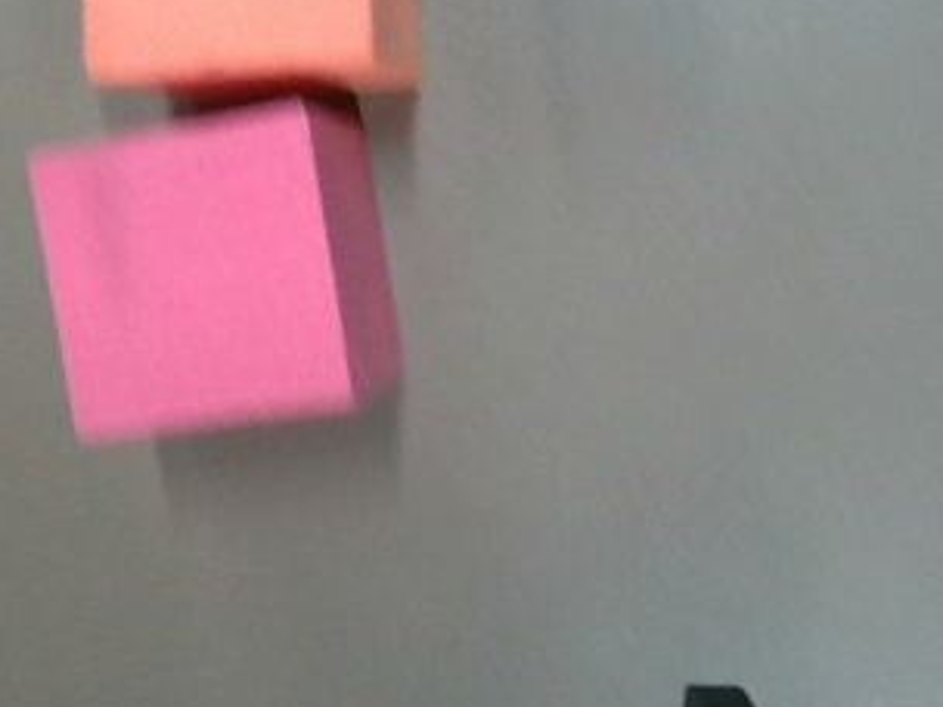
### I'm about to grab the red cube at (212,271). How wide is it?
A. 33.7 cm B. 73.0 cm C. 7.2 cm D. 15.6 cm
C

